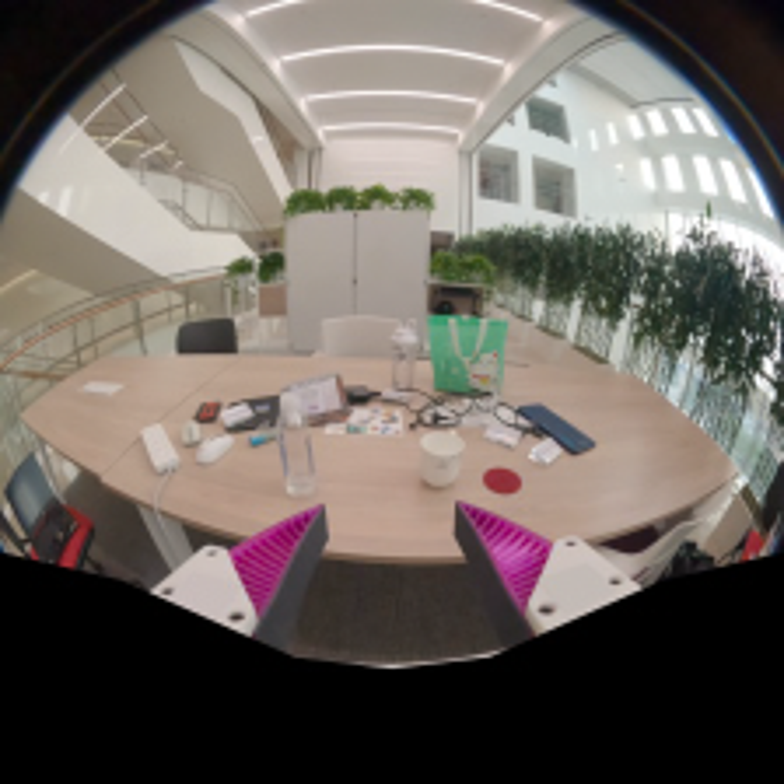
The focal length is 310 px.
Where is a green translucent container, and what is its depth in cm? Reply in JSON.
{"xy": [467, 355], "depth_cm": 100.3}
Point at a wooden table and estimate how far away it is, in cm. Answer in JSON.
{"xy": [386, 491], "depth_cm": 60.7}
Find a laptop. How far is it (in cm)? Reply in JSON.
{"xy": [309, 400], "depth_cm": 93.4}
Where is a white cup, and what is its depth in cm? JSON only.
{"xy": [442, 453], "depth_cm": 58.7}
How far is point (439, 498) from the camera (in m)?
0.59
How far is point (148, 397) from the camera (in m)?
0.92
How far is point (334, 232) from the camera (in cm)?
292.0
